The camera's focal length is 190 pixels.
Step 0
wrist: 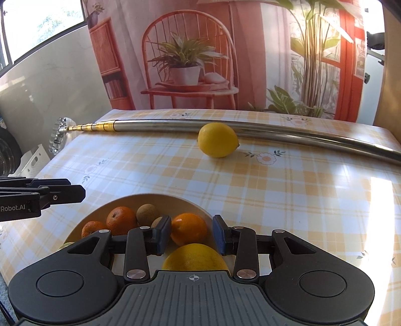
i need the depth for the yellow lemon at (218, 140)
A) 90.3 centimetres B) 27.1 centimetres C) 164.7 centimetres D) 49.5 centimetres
B
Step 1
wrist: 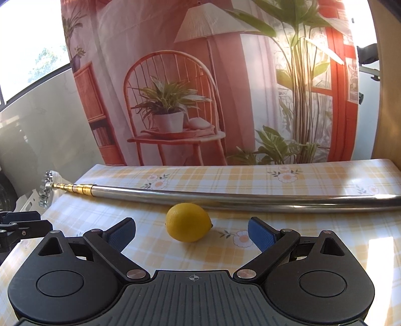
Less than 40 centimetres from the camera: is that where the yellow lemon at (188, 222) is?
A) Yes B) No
A
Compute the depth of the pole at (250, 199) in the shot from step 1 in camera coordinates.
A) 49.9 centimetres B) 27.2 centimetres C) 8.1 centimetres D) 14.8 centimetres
B
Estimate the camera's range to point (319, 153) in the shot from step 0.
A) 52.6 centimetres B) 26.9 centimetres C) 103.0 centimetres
B
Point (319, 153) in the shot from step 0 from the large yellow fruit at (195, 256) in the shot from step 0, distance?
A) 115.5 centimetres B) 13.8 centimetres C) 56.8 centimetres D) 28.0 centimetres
D
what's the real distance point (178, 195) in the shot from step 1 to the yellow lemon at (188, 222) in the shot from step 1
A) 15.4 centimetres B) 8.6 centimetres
B
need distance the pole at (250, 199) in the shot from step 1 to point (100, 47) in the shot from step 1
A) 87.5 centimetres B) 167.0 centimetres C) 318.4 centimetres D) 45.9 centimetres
A
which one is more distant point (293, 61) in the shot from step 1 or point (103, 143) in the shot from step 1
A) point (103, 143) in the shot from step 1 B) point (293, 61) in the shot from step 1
A
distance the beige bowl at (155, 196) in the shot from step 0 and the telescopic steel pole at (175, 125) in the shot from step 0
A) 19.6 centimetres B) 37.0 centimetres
A
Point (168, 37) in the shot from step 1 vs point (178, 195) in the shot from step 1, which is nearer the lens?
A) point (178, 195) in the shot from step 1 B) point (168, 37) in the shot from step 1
A
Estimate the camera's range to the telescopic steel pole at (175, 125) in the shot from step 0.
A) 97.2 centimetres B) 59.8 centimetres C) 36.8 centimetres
C
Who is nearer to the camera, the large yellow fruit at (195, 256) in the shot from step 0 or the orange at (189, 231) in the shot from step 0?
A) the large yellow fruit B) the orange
A
